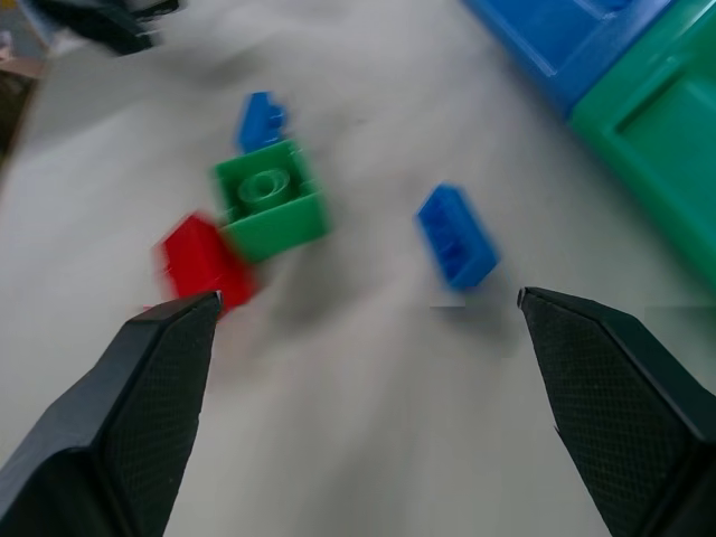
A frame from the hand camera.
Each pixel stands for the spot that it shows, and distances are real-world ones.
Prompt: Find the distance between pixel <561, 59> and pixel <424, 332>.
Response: 91 mm

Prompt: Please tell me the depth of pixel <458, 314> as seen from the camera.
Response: 140 mm

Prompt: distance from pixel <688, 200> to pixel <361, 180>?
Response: 107 mm

